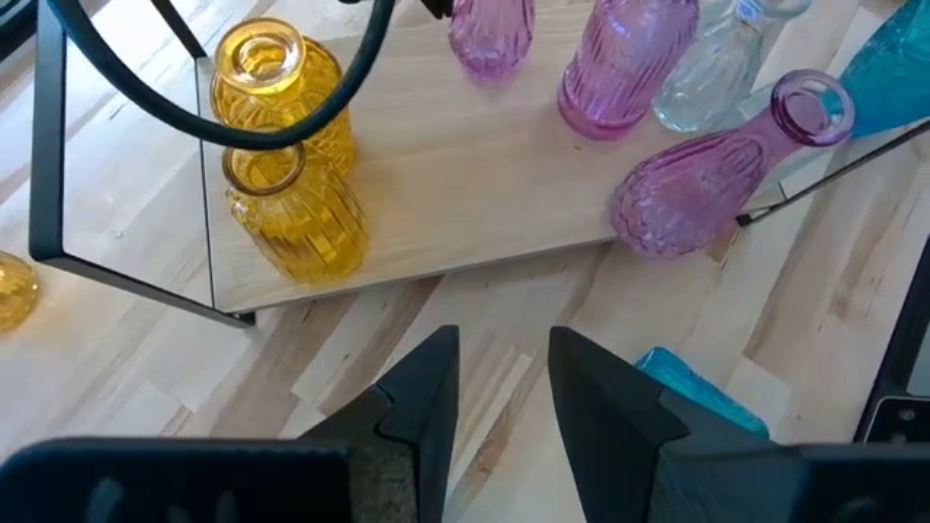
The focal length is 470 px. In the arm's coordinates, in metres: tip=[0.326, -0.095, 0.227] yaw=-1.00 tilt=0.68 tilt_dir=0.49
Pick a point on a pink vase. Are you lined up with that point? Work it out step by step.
Pink vase: at (683, 195)
Spot straight below the gripper: (461, 399)
Offset right in the picture: about 0.120 m
Offset up in the picture: about 0.106 m
Picture right, in the arm's axes = (cos(yaw), sin(yaw)) = (cos(-1.00), sin(-1.00)) = (0.540, -0.841)
Picture up, in the arm's axes = (-sin(yaw), cos(yaw)) = (0.841, 0.540)
Move = offset right * picture right + offset up * picture up = 0.120 * (0.540, -0.841) + 0.106 * (0.841, 0.540) = (0.154, -0.044) m
New position = tip + move = (0.326, -0.095) + (0.154, -0.044) = (0.480, -0.139) m
Length of the move = sqrt(0.154^2 + (-0.044)^2) = 0.160 m
Lined up (within 0.02 m)? 0.160 >= 0.02, so no
